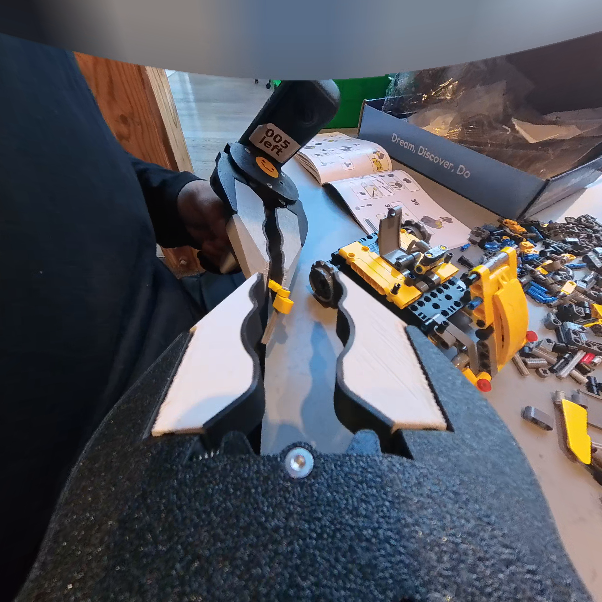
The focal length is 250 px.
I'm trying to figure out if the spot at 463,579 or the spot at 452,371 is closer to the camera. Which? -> The spot at 463,579
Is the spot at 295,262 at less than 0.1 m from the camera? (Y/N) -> N
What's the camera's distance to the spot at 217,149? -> Roughly 2.192 m
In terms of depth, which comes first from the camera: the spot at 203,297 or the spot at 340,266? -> The spot at 340,266
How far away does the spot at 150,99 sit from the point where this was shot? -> Roughly 0.717 m
